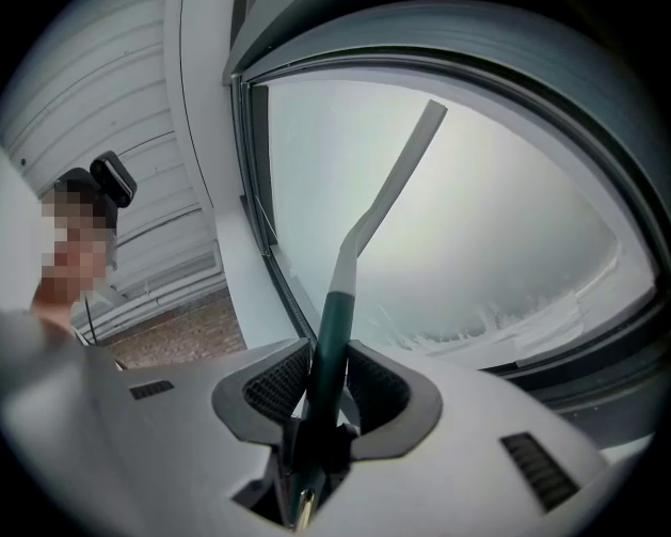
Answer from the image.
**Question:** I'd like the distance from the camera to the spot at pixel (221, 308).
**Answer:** ~170.8cm

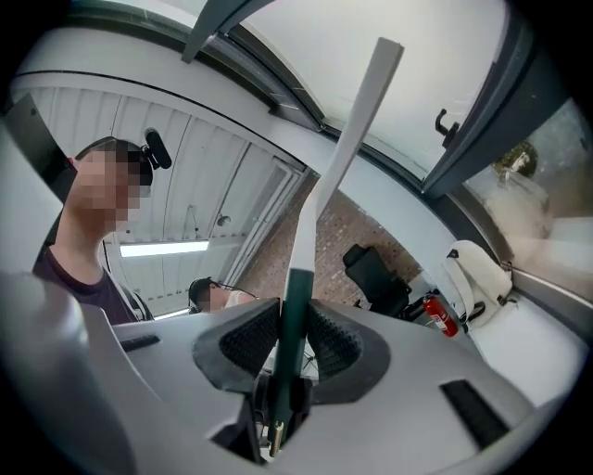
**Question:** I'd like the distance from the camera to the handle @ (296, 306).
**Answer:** ~9.8cm

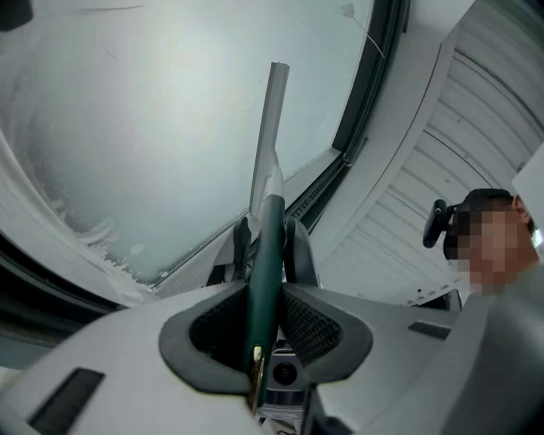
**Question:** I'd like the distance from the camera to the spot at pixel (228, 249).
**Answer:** ~11.4cm

